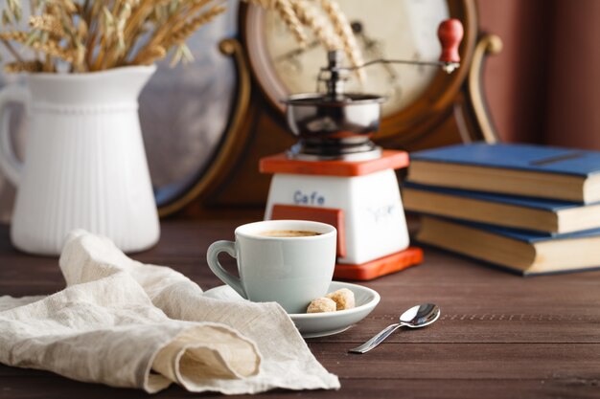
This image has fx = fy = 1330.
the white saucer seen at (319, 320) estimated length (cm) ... 10.6
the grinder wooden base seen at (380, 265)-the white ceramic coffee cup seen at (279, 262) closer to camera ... white ceramic coffee cup
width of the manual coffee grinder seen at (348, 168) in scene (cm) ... 11.3
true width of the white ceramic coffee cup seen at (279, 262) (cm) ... 8.3
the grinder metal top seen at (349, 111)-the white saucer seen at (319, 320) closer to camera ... white saucer
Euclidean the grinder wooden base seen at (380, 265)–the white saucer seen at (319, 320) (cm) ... 19.0
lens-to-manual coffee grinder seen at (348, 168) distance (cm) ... 100.7
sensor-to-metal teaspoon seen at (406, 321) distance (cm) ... 88.5
